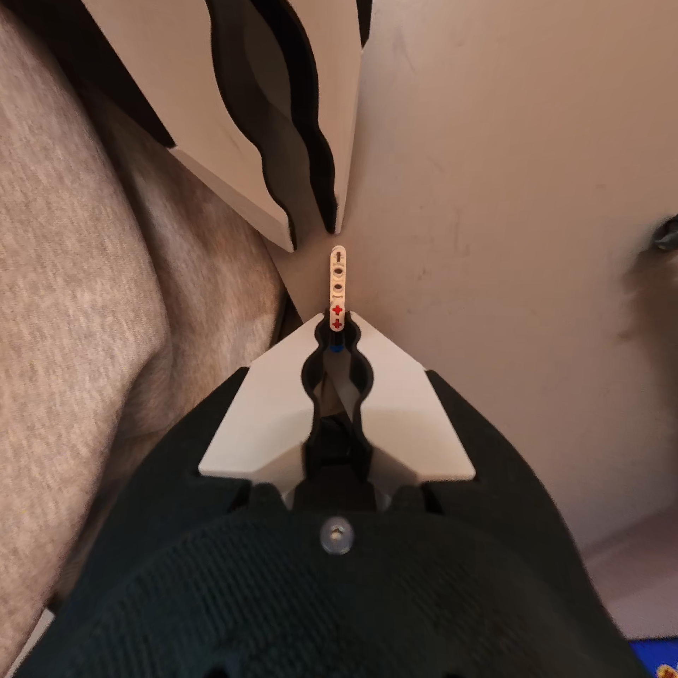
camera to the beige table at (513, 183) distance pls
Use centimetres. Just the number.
13.0
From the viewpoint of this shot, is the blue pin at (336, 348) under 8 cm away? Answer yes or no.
no
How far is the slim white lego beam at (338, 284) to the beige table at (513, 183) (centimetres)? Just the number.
9.2
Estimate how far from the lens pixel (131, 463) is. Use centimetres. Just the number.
17.5
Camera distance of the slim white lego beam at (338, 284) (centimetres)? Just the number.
14.5
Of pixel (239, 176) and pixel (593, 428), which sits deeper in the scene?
pixel (593, 428)
